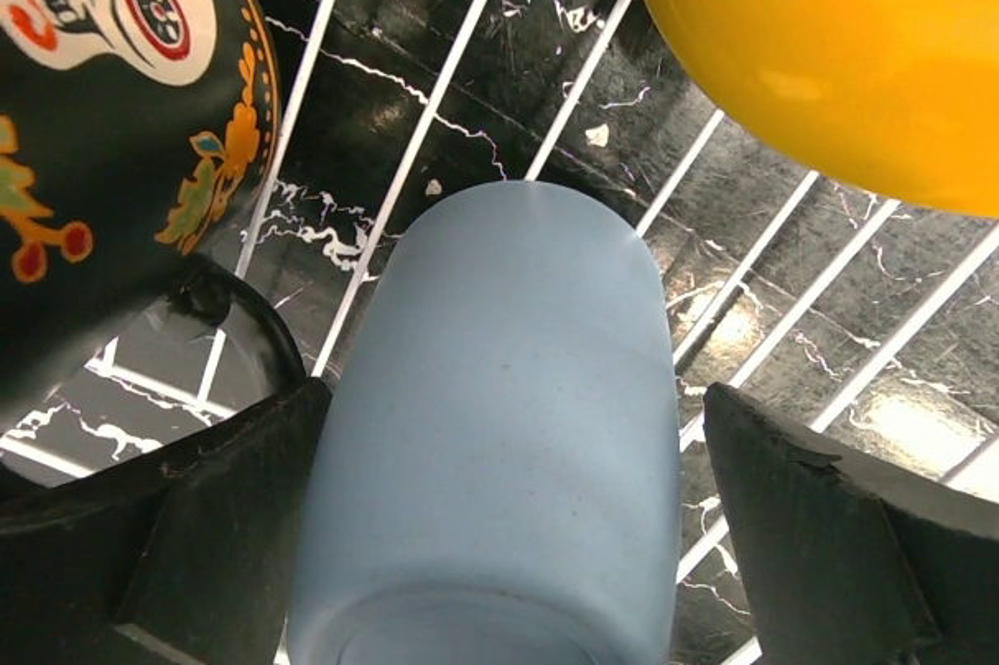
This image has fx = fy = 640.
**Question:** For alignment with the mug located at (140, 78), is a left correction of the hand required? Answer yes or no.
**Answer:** Yes

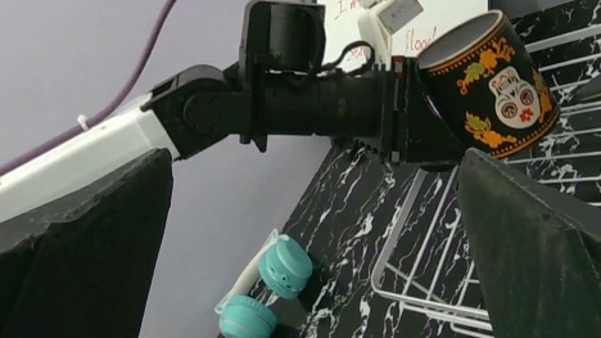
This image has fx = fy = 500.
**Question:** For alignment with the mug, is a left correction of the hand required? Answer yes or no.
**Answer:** No

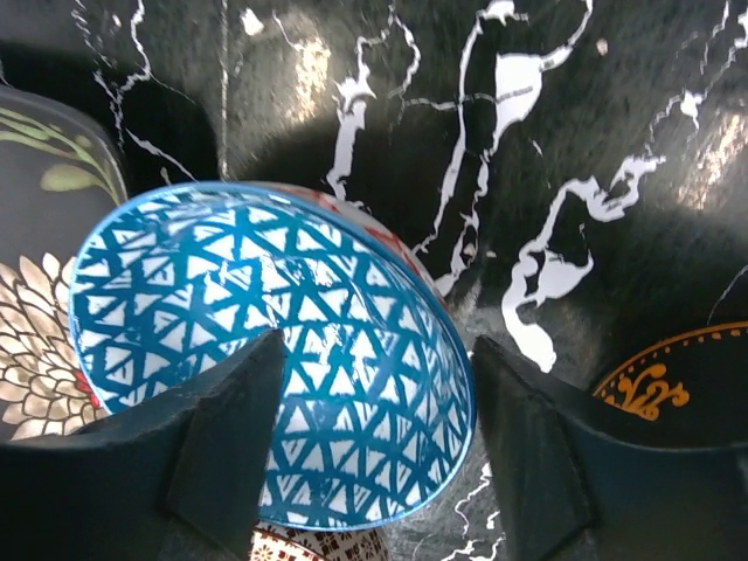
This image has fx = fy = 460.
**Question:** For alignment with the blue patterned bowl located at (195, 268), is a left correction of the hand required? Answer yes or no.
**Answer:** Yes

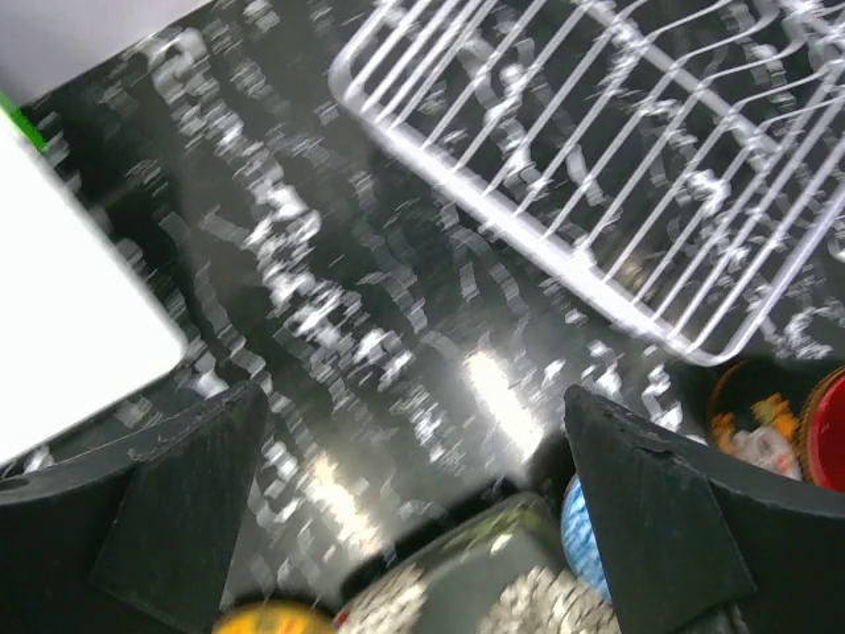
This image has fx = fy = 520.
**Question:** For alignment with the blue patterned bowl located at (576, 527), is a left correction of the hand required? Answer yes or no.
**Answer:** No

